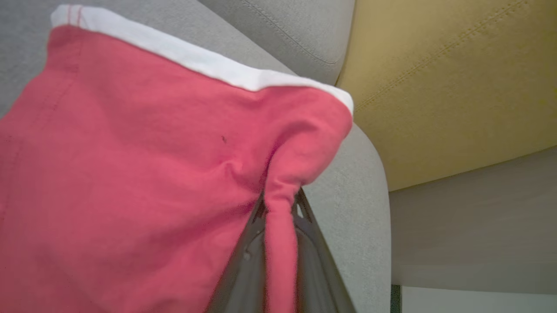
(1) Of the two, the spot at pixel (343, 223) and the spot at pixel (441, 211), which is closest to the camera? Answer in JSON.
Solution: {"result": "spot at pixel (343, 223)"}
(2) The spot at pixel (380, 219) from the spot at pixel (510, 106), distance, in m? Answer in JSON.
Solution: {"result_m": 0.249}
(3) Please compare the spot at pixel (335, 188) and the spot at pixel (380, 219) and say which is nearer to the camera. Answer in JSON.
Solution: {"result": "spot at pixel (335, 188)"}
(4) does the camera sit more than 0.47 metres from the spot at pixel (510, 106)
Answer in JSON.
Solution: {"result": false}
